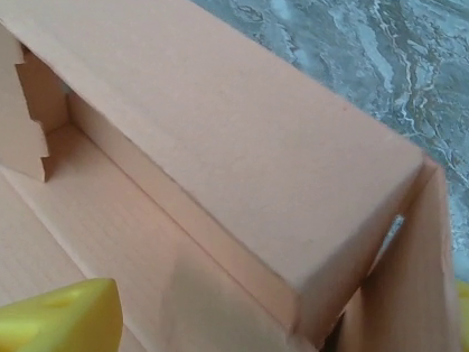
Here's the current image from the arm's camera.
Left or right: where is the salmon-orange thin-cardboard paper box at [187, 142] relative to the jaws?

Left.

